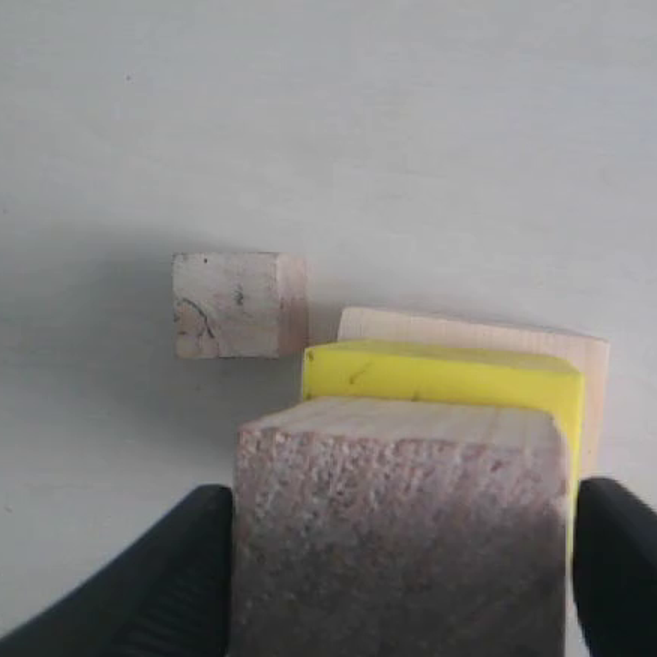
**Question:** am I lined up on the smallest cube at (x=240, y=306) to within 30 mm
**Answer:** no

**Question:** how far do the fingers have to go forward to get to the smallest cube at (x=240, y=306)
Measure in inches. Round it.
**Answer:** 6

